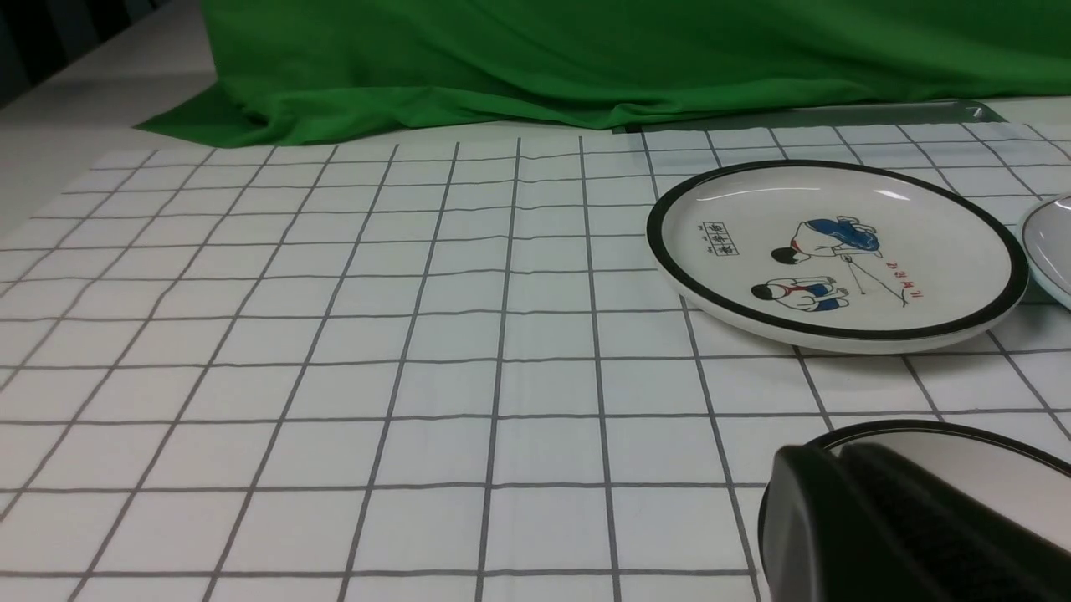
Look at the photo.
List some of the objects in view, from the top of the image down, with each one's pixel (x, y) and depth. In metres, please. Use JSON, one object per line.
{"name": "green cloth", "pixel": [290, 72], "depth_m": 0.606}
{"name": "white plate", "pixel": [822, 255], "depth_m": 0.419}

